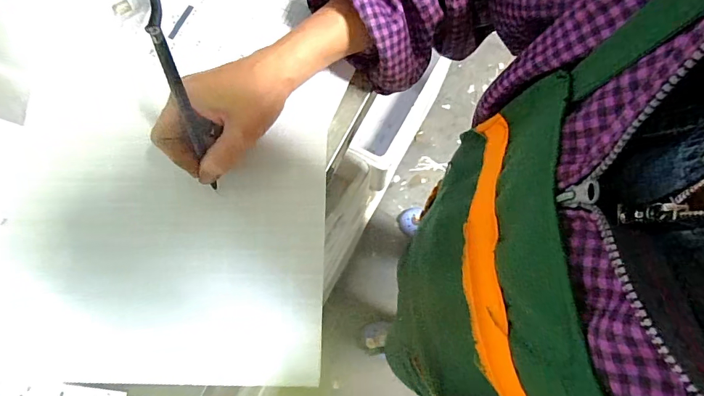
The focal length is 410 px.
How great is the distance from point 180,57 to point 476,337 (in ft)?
1.18

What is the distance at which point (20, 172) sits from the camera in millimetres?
376

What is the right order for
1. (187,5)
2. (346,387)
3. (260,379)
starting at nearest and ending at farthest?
(260,379)
(187,5)
(346,387)

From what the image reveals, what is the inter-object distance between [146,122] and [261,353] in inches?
9.24

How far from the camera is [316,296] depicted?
0.34 metres

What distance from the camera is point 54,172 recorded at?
14.77 inches

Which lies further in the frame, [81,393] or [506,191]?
[81,393]

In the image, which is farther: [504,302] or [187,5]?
[187,5]

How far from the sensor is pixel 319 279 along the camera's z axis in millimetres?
349

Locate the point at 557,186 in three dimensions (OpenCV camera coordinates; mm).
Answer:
(108, -6, 216)

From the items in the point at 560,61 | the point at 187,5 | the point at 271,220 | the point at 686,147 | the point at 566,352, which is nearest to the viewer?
the point at 686,147

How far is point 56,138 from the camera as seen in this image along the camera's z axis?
15.08 inches

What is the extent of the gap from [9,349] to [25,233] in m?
0.10

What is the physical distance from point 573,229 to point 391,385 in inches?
43.96

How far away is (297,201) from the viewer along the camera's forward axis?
36.2 centimetres

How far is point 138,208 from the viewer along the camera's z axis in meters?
0.37

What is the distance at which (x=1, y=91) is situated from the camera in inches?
15.69

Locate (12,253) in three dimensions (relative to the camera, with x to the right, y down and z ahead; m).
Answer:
(-0.300, 0.049, 0.362)

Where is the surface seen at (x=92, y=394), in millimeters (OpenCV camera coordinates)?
(-211, 160, 333)

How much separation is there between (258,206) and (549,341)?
0.25 m

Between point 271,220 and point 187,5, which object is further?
point 187,5

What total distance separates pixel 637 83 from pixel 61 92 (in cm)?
46.4

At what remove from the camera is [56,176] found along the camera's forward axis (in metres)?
0.37
